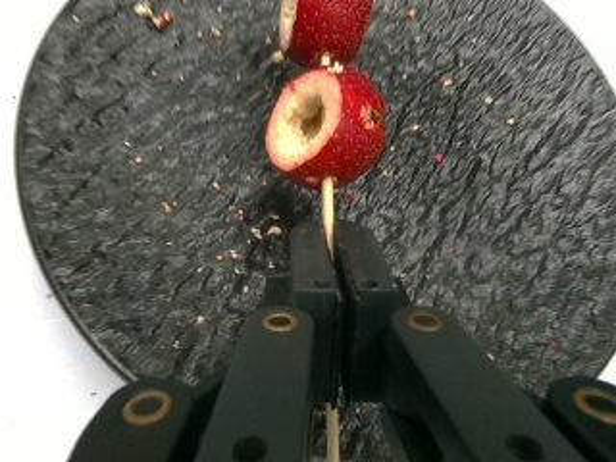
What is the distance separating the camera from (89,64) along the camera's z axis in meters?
0.130

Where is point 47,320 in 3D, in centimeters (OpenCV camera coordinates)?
(-7.8, 2.7, 12.0)

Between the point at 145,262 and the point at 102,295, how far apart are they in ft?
0.047

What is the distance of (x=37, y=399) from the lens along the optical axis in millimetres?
113

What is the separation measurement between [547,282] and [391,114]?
7.9 centimetres

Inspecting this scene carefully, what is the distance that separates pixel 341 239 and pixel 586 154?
0.386 feet

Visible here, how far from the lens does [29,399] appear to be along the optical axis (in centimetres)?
11.2

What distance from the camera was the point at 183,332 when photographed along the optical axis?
0.110 metres

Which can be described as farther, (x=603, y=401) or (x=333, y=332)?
(x=333, y=332)

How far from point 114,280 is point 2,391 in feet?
0.152

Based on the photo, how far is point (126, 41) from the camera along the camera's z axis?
13.8cm

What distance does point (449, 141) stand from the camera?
16.0 cm

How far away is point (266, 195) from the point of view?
0.451 feet

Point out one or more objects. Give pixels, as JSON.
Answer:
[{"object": "thin wooden skewer", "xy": [326, 206]}]

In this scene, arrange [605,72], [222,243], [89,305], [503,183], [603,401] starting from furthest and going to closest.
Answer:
[605,72] → [503,183] → [222,243] → [89,305] → [603,401]

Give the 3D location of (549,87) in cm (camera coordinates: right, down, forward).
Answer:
(9.5, -5.7, 16.9)

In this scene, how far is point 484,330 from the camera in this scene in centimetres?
13.1

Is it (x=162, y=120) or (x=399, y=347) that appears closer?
(x=399, y=347)
